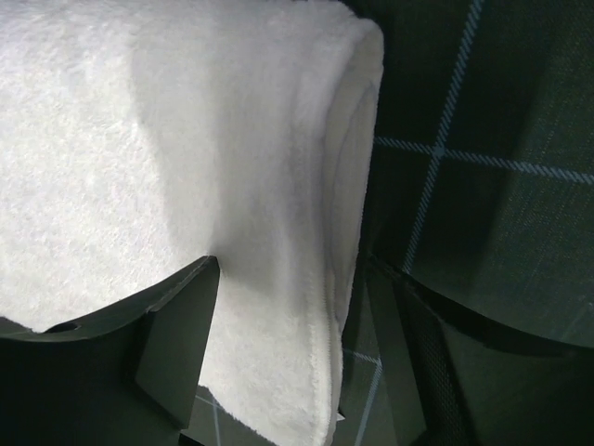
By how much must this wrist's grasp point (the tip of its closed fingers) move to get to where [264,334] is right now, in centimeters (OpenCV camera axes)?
(-1.2, 3.0, 0.7)

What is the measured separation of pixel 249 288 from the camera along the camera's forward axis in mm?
146

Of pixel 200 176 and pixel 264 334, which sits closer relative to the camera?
pixel 200 176

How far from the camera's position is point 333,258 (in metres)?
0.123

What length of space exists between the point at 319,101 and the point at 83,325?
2.91 inches

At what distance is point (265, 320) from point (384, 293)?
53 mm

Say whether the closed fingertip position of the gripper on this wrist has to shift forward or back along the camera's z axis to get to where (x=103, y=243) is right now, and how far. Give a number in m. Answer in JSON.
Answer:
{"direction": "forward", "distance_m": 0.025}

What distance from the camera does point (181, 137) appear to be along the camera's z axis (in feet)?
0.414

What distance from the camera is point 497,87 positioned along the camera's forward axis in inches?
4.14

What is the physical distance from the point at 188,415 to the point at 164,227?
0.074m

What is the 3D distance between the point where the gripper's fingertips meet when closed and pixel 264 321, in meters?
0.026

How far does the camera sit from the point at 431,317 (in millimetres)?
86

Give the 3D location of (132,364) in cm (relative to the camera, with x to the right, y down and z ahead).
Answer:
(-3.4, 2.9, 7.4)

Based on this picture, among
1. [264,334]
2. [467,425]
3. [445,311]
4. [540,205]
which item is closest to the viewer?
[467,425]

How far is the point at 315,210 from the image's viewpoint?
108 mm

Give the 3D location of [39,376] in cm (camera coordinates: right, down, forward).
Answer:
(-3.7, 2.2, 5.2)

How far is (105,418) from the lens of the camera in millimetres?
69

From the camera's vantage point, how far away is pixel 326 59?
9.0 centimetres

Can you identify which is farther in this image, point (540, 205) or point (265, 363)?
point (265, 363)

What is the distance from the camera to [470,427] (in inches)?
2.68

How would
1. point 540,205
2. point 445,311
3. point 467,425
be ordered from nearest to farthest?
point 467,425, point 445,311, point 540,205

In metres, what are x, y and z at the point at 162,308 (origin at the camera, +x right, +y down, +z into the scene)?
(-0.034, 0.021, 0.090)

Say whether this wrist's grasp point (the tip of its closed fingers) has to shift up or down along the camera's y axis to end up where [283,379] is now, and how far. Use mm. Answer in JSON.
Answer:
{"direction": "down", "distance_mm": 54}

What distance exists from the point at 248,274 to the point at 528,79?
111 mm

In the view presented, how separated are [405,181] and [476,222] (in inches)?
1.12

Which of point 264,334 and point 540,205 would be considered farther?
point 264,334

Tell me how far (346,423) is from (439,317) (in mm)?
158
